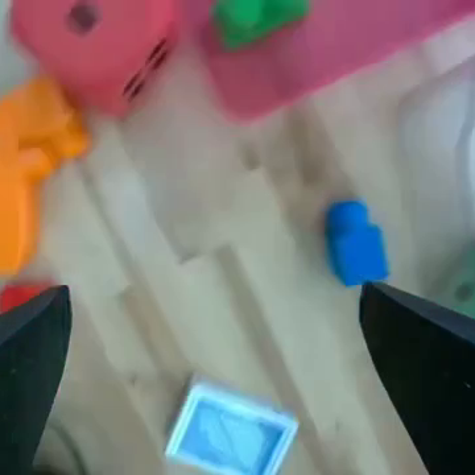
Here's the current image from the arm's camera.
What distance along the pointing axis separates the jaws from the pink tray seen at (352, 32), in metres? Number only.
0.25
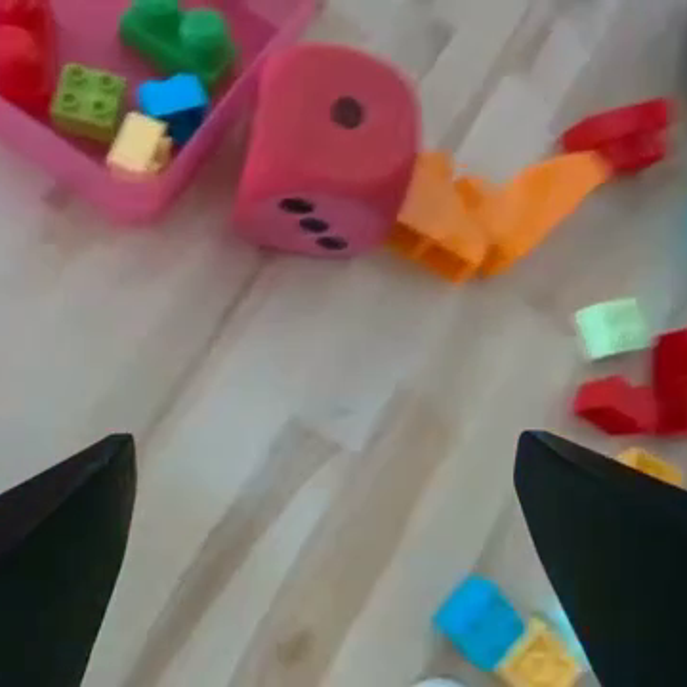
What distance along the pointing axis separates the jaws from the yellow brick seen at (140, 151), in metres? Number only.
0.24
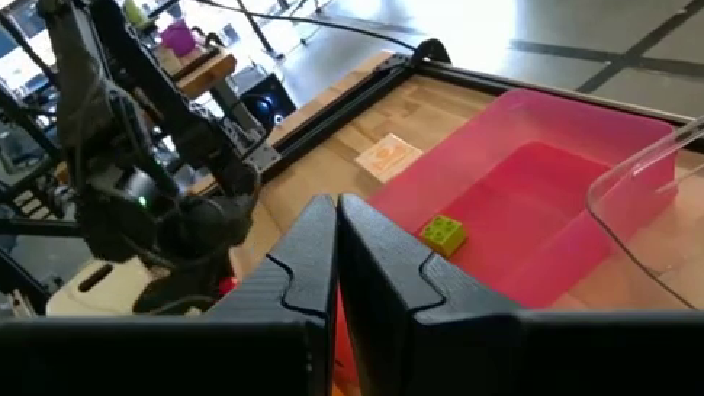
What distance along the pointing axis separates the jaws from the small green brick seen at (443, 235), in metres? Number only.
0.32
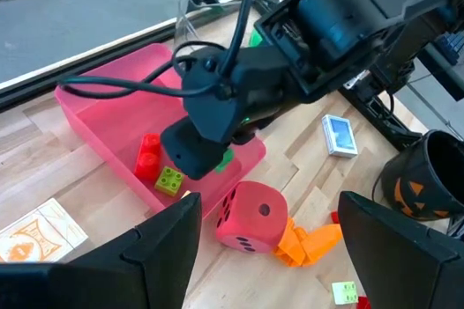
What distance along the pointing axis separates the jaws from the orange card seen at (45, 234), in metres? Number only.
0.18
